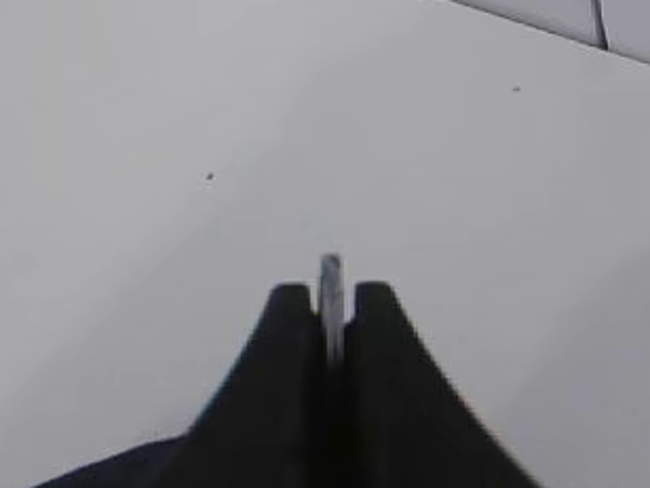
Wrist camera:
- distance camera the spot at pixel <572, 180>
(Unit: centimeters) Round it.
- 38 cm or so.
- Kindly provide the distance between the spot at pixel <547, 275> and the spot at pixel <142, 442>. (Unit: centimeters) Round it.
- Around 15 cm.
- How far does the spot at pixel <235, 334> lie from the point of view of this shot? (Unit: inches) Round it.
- I'd estimate 15 in.
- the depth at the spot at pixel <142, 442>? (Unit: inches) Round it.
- Depth: 15 in.
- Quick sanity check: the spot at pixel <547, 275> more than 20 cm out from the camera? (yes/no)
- Yes
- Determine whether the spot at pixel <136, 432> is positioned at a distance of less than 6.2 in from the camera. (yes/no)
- No
